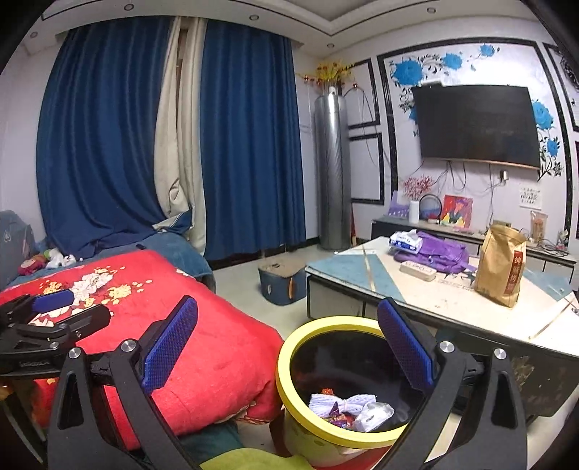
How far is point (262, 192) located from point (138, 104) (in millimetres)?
1506

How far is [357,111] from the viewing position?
2229mm

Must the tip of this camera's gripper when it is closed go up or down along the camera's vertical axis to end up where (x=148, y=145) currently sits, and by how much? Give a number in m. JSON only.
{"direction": "up", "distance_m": 0.785}

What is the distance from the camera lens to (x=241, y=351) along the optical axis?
0.896 ft

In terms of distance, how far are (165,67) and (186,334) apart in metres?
2.234

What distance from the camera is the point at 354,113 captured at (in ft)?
7.424

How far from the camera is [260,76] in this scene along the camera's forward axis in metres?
1.886

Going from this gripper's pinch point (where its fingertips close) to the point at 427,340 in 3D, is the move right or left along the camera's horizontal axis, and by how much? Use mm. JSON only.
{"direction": "right", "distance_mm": 58}

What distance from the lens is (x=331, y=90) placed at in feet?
6.841

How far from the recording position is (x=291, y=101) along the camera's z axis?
211.6cm

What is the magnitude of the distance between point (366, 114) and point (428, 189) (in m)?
1.122

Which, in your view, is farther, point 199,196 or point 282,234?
point 282,234

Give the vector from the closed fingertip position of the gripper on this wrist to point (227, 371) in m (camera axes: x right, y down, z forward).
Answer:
(-0.078, 0.136, 0.110)

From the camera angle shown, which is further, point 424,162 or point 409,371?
point 424,162

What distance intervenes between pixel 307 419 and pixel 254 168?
2125 millimetres

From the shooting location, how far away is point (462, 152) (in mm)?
1366

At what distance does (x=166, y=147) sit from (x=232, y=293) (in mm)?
1290

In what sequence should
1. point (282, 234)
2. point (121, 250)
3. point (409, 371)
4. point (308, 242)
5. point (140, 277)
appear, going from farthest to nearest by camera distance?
point (308, 242), point (282, 234), point (121, 250), point (140, 277), point (409, 371)

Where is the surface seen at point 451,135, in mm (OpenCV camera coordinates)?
(1444, -896, 1402)

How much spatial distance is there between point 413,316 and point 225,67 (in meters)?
2.414

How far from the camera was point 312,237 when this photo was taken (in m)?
2.696

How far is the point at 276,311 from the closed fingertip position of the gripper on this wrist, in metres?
1.323

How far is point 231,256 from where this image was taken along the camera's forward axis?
2196 mm

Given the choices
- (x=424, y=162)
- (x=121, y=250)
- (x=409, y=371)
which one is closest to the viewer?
(x=409, y=371)

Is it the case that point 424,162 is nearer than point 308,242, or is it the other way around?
point 424,162

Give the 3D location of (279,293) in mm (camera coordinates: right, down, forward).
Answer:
(-56, 366, 1420)

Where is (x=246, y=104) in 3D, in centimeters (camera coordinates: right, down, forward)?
(-40.6, -132.5, 189.9)
